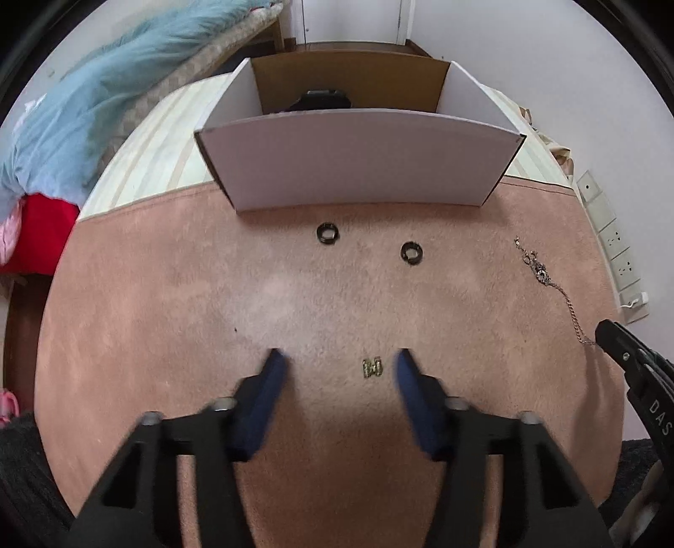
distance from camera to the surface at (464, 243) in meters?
0.154 m
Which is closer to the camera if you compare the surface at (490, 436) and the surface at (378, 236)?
The surface at (490, 436)
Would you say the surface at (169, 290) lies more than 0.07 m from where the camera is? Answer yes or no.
Yes
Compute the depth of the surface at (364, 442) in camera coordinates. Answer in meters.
0.111 m
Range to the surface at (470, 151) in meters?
0.118 m
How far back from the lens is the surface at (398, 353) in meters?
0.120 m
